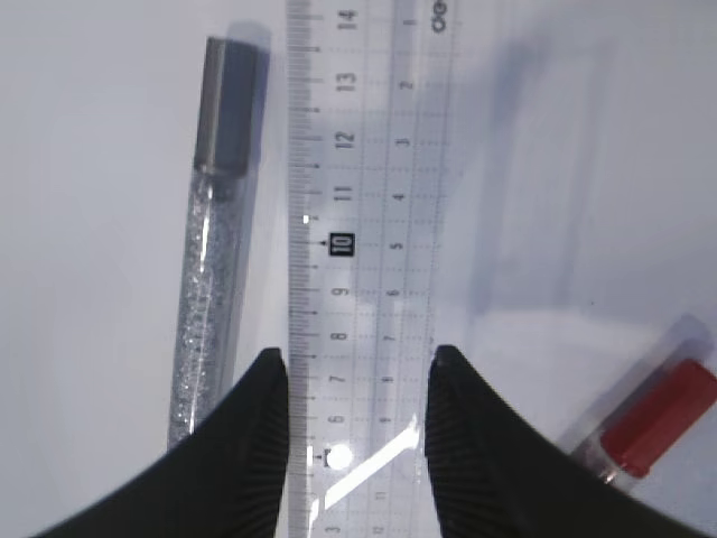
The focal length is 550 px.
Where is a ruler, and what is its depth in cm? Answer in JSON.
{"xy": [370, 64], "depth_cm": 9.4}
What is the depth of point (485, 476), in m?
0.073
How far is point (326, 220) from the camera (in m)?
0.100
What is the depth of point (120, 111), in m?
0.154
